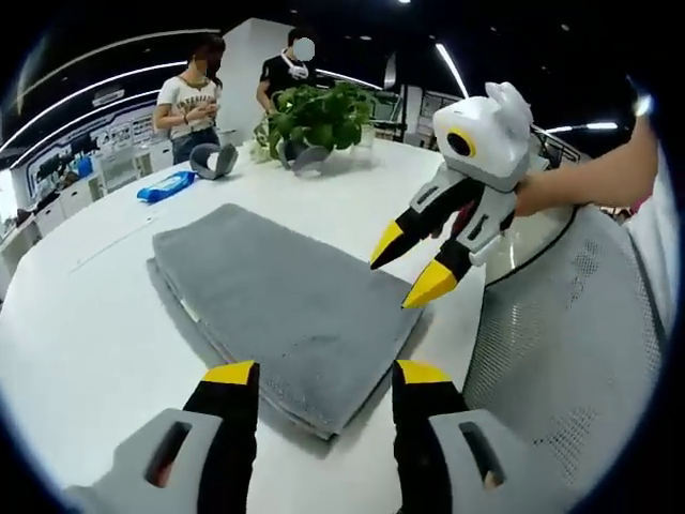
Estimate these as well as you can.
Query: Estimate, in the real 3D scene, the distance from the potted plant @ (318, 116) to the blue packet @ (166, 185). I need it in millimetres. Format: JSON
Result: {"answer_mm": 473}
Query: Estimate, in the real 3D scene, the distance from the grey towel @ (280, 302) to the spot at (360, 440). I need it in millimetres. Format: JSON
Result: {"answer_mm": 143}
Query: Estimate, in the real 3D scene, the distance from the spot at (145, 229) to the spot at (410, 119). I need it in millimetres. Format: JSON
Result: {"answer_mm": 6349}
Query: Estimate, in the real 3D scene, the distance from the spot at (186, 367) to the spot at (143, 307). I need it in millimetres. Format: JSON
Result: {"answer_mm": 111}
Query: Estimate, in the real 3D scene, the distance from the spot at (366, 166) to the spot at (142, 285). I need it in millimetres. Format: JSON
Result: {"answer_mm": 711}
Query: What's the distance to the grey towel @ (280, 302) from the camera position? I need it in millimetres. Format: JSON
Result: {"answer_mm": 212}
